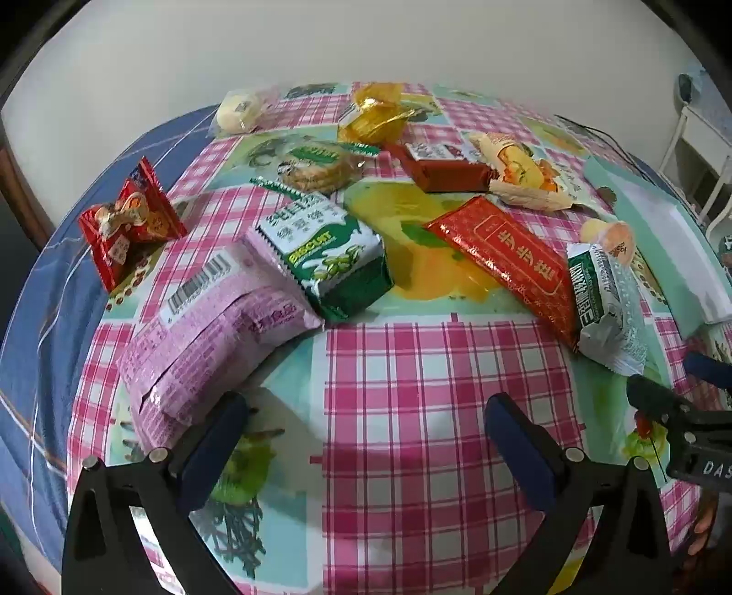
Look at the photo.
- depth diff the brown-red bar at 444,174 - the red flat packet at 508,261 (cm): 3.4
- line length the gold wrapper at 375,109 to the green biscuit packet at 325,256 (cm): 15.8
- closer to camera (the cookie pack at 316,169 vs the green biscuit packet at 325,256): green biscuit packet
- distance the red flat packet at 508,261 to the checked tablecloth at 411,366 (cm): 7.8
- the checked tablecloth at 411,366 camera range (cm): 11.9
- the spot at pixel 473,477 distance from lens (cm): 9.2
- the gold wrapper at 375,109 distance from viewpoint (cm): 18.3
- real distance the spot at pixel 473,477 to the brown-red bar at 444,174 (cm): 17.8
